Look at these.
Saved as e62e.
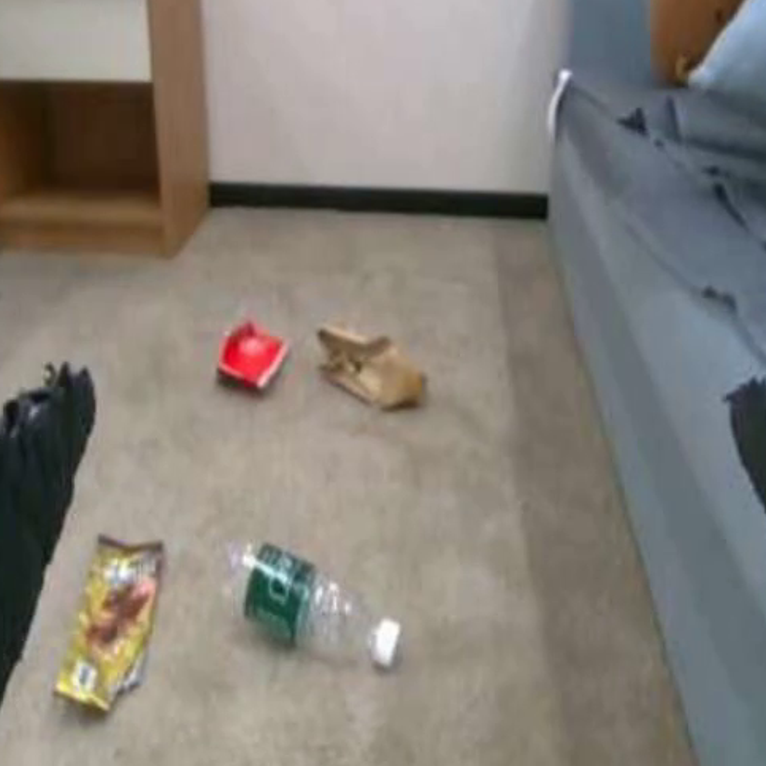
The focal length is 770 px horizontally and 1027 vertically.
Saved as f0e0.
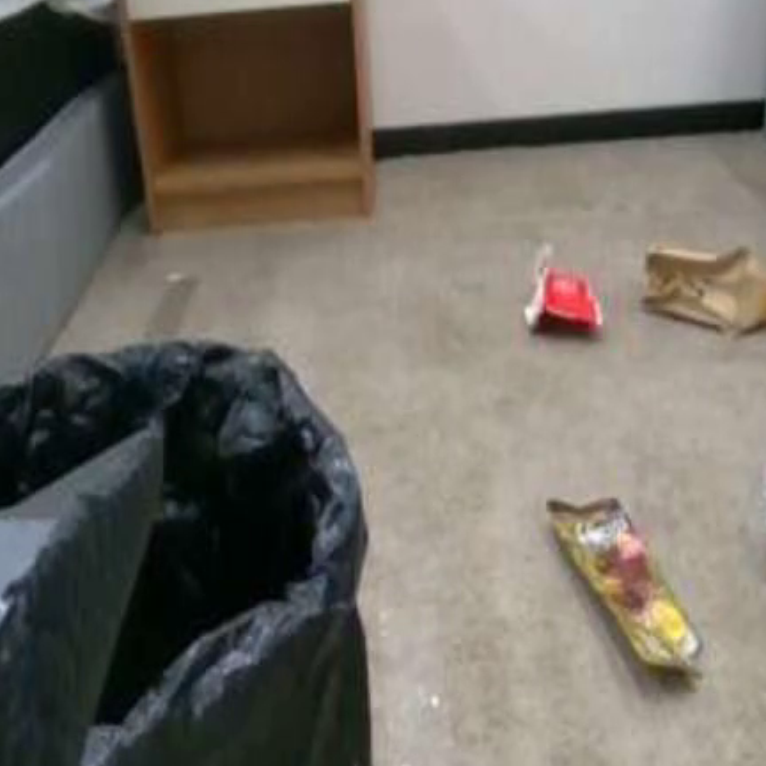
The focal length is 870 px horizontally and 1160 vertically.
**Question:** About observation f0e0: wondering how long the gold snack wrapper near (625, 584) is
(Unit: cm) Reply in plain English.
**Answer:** The overall length of the gold snack wrapper near (625, 584) works out to 18.4 cm.

